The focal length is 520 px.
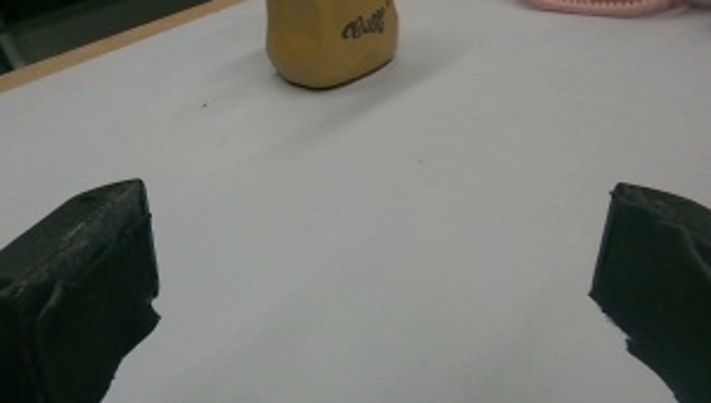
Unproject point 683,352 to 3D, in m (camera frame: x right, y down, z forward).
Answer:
(0.049, 0.022, 0.076)

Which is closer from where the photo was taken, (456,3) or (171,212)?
(171,212)

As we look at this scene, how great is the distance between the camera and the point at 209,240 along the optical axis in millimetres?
216

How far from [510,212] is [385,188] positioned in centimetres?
5.5

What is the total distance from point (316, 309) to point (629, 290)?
4.50 inches

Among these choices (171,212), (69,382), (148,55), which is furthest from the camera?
(148,55)

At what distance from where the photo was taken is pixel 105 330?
78 mm

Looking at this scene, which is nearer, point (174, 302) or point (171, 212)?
point (174, 302)

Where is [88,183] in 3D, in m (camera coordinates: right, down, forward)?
(-0.136, -0.009, 0.258)

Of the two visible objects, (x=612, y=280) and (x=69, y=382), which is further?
(x=612, y=280)

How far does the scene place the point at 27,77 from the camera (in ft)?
1.37

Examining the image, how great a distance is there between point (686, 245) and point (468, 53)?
0.29 meters

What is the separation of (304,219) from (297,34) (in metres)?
0.13

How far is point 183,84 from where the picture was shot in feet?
1.13

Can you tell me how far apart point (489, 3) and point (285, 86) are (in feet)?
0.62

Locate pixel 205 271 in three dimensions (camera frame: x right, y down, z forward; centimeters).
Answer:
(-6.0, 2.8, 20.1)

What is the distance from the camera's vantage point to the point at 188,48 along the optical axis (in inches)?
15.55

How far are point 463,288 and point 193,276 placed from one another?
0.340 feet

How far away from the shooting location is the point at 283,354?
0.17 m

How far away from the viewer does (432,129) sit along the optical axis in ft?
0.89

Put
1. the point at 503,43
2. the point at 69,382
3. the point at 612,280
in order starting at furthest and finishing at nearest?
1. the point at 503,43
2. the point at 612,280
3. the point at 69,382

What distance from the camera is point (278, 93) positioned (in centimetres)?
32.0

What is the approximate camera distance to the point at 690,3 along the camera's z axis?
0.38 meters
